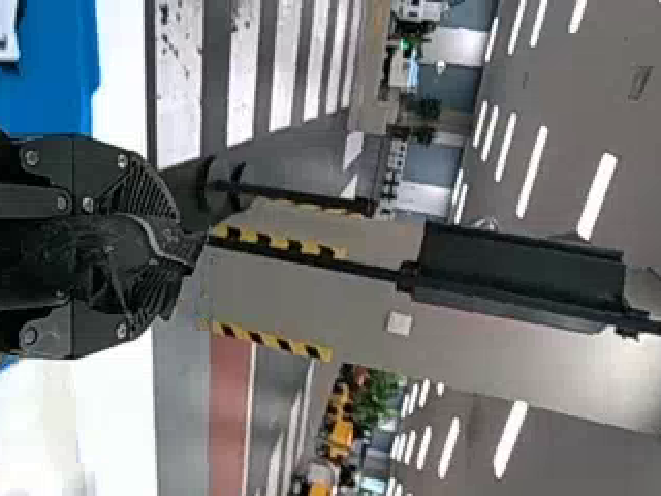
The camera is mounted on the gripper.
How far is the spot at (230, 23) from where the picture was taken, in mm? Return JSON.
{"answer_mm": 2326}
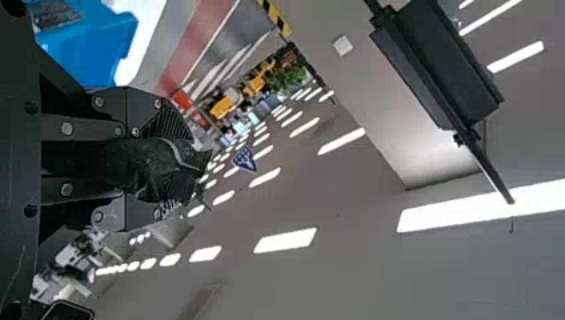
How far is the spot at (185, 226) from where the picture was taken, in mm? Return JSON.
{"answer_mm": 6890}
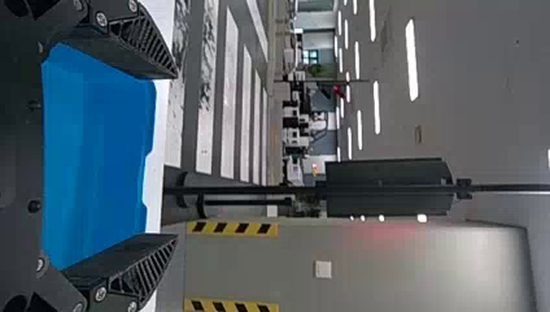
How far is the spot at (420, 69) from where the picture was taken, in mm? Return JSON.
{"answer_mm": 4239}
